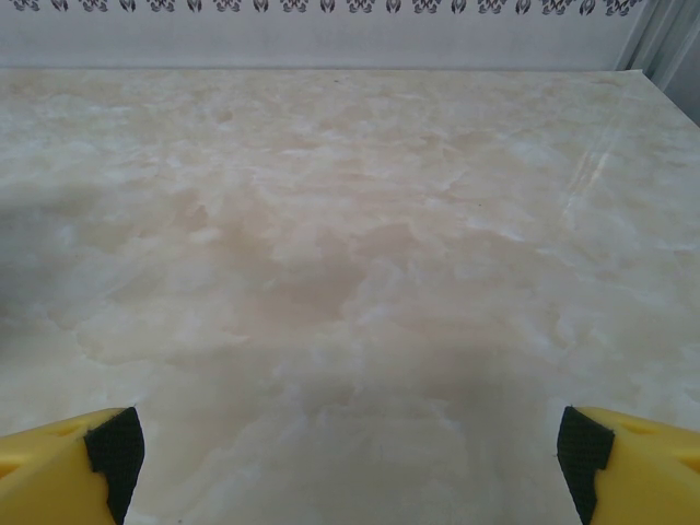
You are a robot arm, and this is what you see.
Operator: How far apart are pixel (662, 434) and pixel (279, 271) in real space, point to point? Answer in cm. Just the number.
Robot: 18.1
Operator: Distance of pixel (528, 455) from the lens? Answer in cm. Just the number.
Robot: 16.7
Operator: Between pixel (279, 271) and pixel (662, 434), what's closest to the camera?
Robot: pixel (662, 434)
Operator: Which one is more distant from the lens: pixel (463, 47) or pixel (341, 336)?
Robot: pixel (463, 47)
Operator: Find the depth of pixel (148, 490). Answer in cm. Just the number.
Robot: 15.6
Operator: Compute the norm of the vector from pixel (528, 455) to pixel (520, 86). Answer in cm. Just the number.
Robot: 32.1
